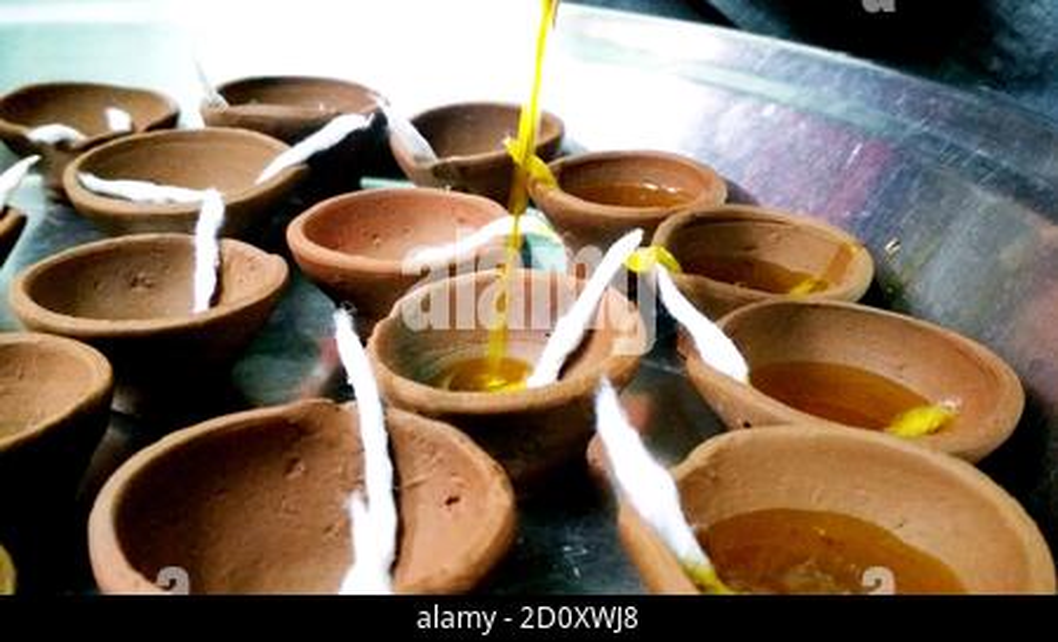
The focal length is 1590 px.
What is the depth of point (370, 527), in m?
0.240
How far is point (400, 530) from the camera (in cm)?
24.6
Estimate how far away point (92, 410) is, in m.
0.251
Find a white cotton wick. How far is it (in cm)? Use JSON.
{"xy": [375, 476], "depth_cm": 24.4}
